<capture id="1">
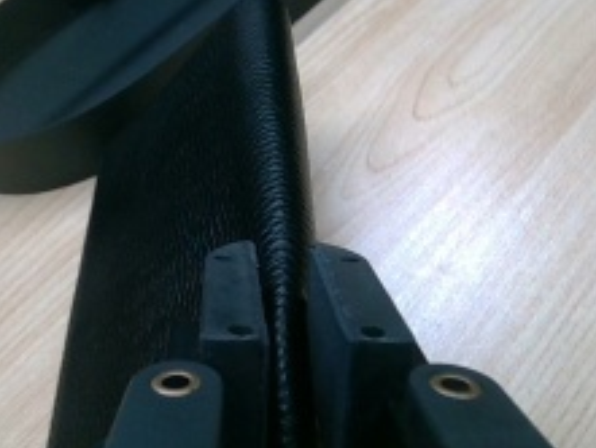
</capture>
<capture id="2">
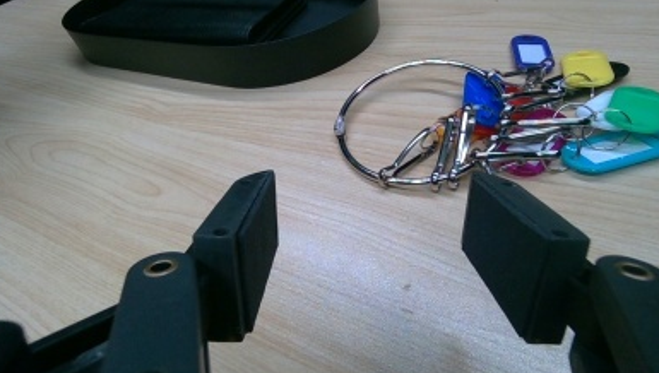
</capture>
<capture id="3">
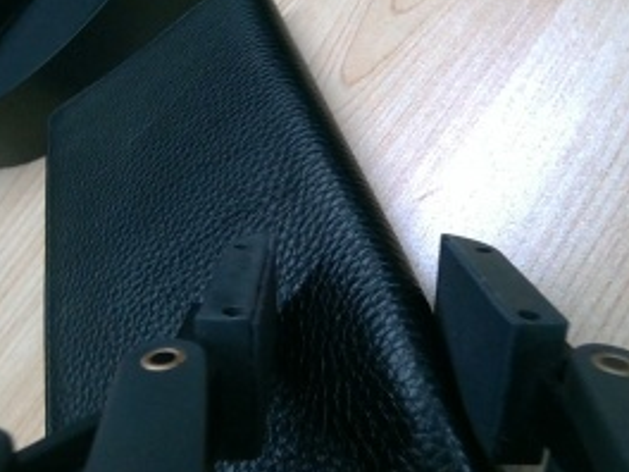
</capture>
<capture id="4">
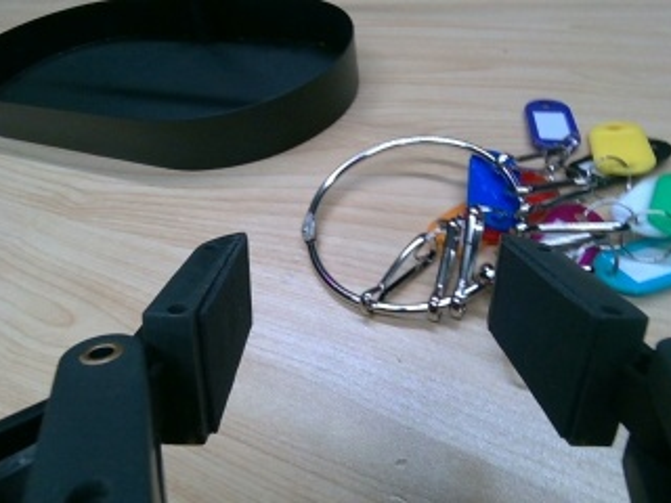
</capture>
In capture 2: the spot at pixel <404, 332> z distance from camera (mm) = 123
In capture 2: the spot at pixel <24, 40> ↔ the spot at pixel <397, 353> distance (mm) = 477
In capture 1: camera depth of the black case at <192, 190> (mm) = 170
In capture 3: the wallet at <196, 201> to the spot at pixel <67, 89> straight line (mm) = 99
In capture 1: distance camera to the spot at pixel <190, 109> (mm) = 198
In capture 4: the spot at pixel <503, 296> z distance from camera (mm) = 99
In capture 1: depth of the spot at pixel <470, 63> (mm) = 238
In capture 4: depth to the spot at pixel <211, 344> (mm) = 74
